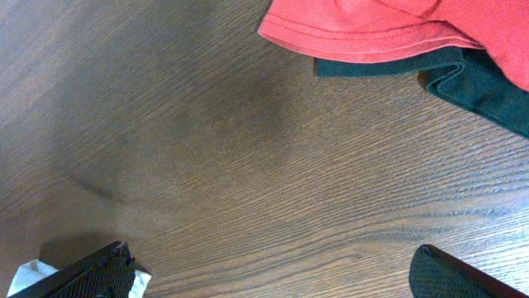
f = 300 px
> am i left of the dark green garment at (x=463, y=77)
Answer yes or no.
Yes
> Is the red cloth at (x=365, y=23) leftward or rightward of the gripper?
right
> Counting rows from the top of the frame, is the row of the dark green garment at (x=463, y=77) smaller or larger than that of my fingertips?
Smaller
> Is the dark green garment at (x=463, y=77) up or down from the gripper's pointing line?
up
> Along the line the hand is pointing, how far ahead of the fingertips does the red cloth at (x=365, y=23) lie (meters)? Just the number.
0.15
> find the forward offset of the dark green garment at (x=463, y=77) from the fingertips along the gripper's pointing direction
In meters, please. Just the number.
0.12
